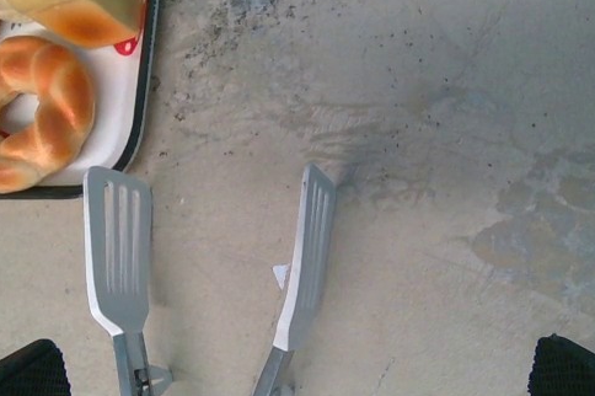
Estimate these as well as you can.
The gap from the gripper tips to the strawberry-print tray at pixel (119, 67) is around 278 mm.
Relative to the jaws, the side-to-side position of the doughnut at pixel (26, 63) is 172 mm to the left.
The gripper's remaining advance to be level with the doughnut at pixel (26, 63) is 237 mm.
